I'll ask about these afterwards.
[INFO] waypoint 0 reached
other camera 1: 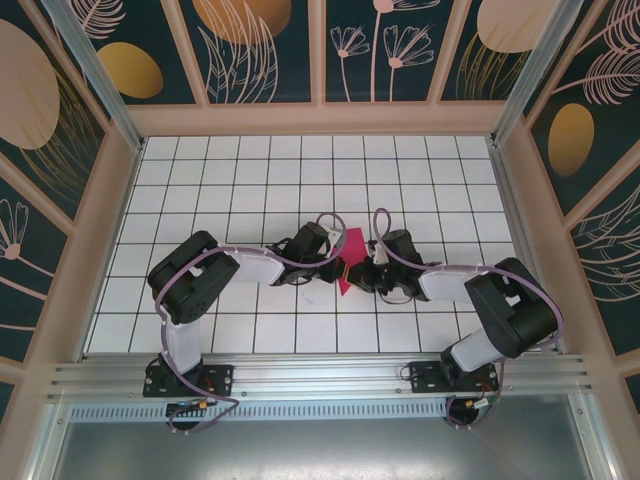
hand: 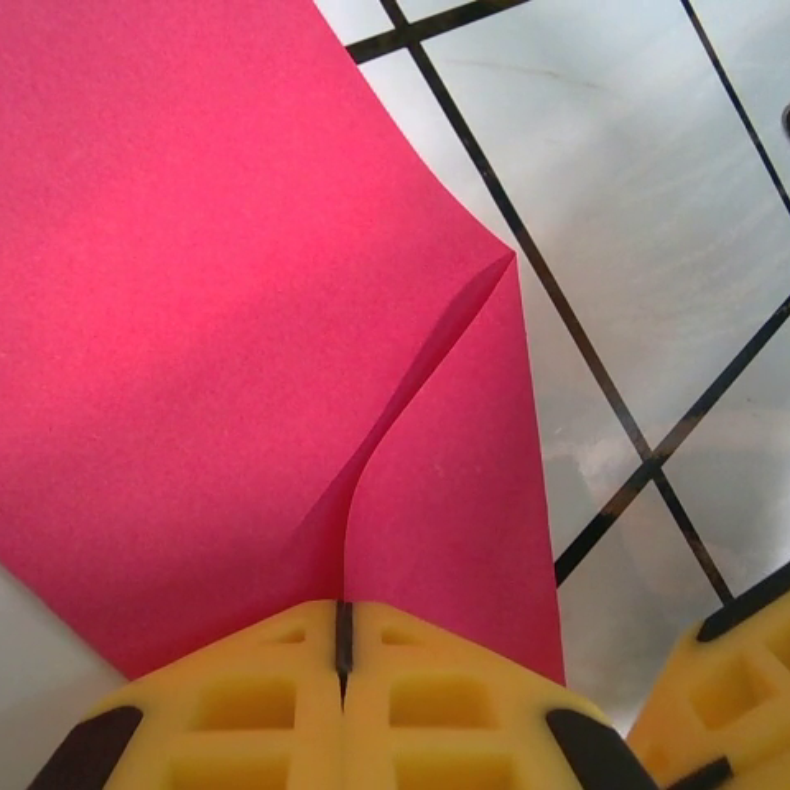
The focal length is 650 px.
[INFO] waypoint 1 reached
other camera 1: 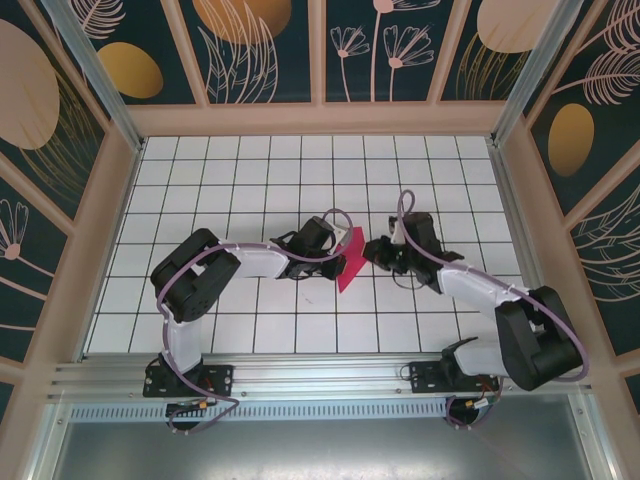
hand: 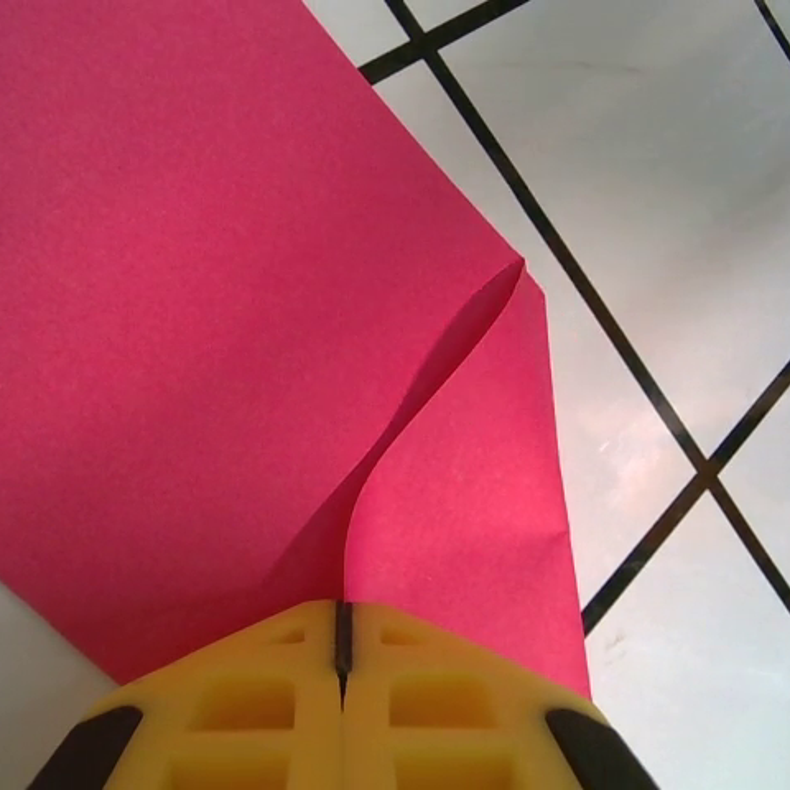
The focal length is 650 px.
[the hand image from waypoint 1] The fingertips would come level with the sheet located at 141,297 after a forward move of 0.02 m.
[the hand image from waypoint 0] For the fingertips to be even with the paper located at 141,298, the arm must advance 0.02 m.
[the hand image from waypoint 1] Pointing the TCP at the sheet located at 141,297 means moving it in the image up.
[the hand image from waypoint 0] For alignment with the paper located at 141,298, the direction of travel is left.
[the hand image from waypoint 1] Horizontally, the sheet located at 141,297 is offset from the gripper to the left.
